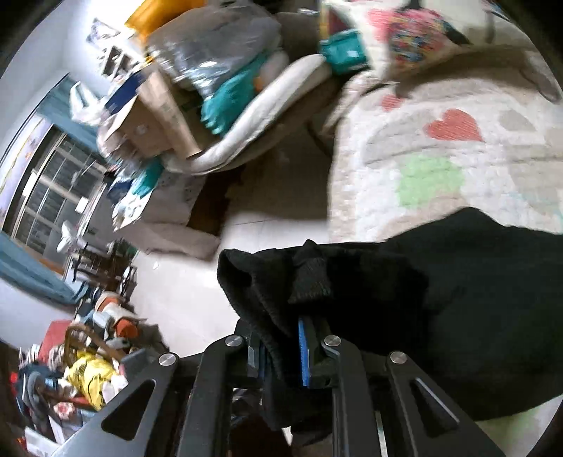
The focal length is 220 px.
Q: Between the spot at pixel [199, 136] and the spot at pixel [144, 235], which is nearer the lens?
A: the spot at pixel [199, 136]
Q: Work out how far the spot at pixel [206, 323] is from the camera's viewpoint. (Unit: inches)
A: 36.7 in
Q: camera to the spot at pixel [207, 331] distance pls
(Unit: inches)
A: 35.9 in
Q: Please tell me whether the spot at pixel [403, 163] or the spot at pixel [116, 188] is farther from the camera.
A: the spot at pixel [116, 188]
